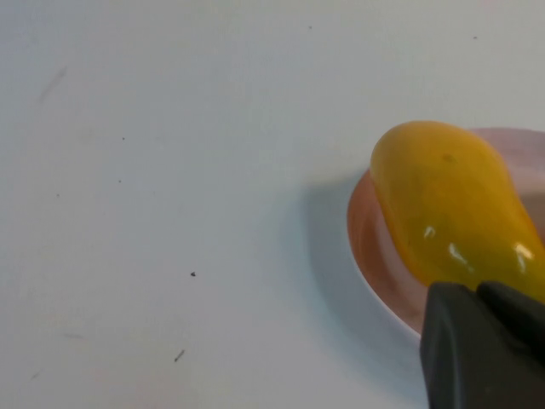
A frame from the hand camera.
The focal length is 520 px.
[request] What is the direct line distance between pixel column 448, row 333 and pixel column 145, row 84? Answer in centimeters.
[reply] Around 40.0 cm.
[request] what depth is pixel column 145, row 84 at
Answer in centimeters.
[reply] Around 44.3 cm.
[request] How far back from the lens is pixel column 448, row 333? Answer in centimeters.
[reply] Around 9.2 cm.
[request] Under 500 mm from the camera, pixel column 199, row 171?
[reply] Yes.
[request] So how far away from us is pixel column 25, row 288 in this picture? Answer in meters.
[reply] Around 0.281 m.
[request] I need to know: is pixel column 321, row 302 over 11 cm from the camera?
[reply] Yes.
